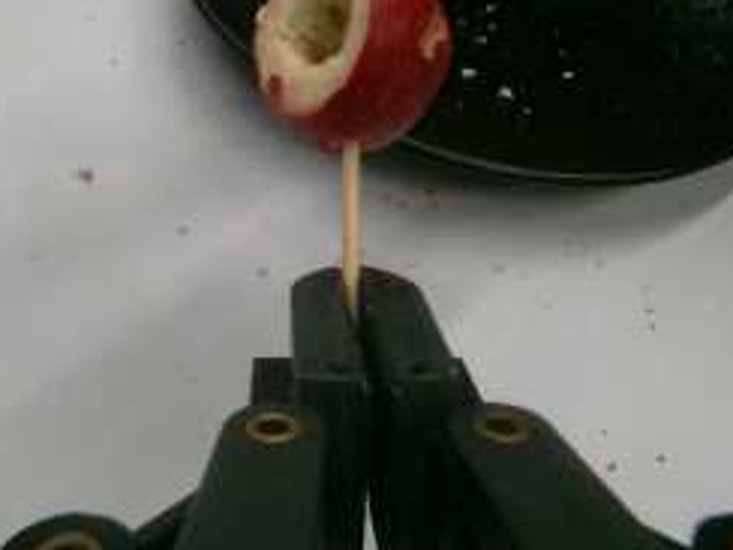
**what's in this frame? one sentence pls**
A black gripper holds a thin wooden stick with a hollowed-out red fruit or vegetable on its end, next to a round black dish on a white surface scattered with crumbs.

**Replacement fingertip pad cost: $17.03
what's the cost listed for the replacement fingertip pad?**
$17.03

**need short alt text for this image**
Gripper holding a hollowed red item on a stick

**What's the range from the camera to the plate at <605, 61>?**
23.0 cm

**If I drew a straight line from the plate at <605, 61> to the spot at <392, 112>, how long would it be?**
16.3 cm

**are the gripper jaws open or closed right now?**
Closed on the stick

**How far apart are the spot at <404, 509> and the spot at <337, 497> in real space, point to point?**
0.8 cm

